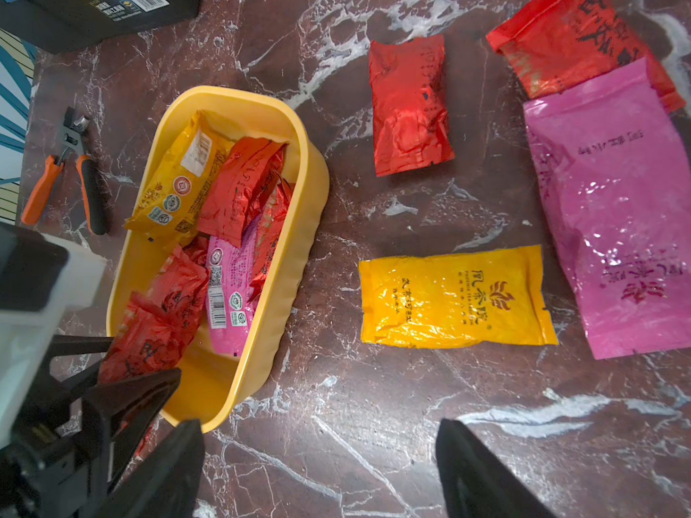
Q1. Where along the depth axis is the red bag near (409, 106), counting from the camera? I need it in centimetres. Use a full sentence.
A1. Along the camera's viewing axis, the red bag near (409, 106) is 21.8 cm out.

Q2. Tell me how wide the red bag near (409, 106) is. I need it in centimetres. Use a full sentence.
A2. A grasp on the red bag near (409, 106) requires a jaw opening of about 4.8 cm.

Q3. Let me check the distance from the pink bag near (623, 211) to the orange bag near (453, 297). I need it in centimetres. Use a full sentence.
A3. Going straight from the pink bag near (623, 211) to the orange bag near (453, 297) covers 9.1 cm.

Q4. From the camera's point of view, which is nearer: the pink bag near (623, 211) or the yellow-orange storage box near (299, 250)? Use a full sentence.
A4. Comparing the pink bag near (623, 211) and the yellow-orange storage box near (299, 250), the smaller distance from the camera belongs to the pink bag.

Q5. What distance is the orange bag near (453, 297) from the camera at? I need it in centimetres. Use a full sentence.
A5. The range from the camera to the orange bag near (453, 297) is 19.5 cm.

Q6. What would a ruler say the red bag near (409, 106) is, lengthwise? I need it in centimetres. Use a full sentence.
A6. The physical length of the red bag near (409, 106) comes to roughly 9.3 cm.

